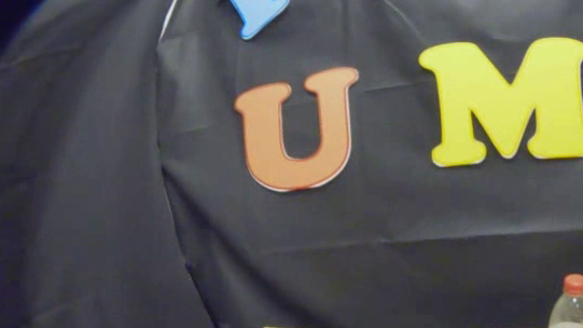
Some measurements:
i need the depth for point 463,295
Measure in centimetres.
Approximately 65.3 cm.
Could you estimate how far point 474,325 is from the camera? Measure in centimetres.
Its depth is about 63.8 cm.
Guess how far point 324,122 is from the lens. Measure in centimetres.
Roughly 82.9 cm.
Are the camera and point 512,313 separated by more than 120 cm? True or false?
false
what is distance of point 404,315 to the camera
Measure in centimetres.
Point 404,315 sits about 72.0 cm away.
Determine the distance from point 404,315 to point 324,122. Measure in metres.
roughly 0.563 m
